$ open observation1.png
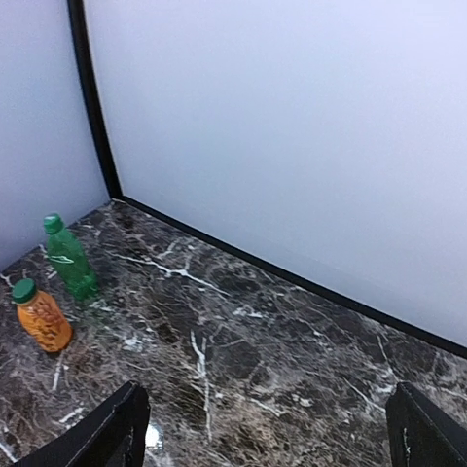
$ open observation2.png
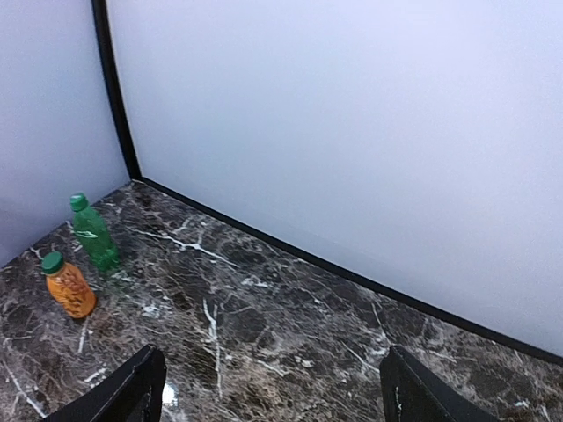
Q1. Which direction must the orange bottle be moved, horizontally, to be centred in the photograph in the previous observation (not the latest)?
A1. right

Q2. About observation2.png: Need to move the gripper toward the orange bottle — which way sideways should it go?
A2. left

